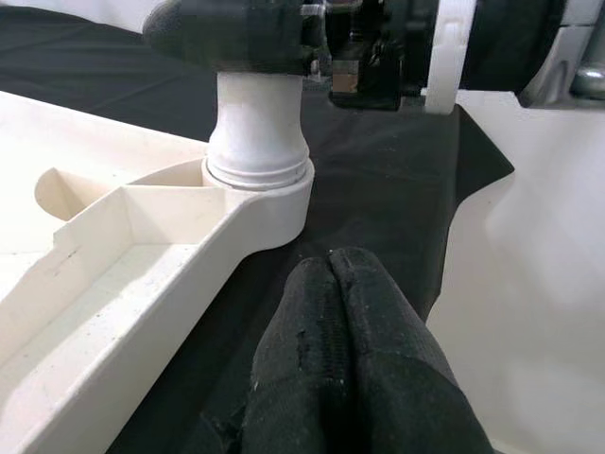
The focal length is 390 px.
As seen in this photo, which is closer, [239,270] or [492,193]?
[239,270]

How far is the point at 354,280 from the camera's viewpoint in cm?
7.8

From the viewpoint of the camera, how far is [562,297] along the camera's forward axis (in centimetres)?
51.8

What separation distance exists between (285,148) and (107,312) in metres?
0.135

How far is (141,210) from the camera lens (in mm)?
241

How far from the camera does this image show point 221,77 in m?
0.199

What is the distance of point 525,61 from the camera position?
126mm

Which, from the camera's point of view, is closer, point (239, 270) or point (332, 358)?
point (332, 358)

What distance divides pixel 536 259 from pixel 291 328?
1.756 feet

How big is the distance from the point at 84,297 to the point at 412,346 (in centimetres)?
21.2

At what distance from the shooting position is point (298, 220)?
0.254 m

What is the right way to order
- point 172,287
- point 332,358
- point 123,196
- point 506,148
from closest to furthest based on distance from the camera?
1. point 332,358
2. point 172,287
3. point 123,196
4. point 506,148

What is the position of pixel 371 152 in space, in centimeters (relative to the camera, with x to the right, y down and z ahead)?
(6.4, -7.1, 37.6)

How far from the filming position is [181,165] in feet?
0.834

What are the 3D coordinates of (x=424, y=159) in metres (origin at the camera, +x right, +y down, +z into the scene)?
(0.116, -0.064, 0.373)

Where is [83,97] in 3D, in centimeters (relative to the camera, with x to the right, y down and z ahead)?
(-25.9, -14.9, 44.7)

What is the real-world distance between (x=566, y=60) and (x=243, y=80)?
5.33 inches

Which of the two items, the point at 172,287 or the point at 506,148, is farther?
the point at 506,148

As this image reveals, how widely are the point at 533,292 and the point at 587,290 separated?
6.1cm

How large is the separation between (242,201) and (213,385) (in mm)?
99

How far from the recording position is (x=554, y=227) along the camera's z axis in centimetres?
47.6

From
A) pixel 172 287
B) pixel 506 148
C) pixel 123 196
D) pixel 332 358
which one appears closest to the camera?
pixel 332 358

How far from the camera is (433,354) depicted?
0.062 meters
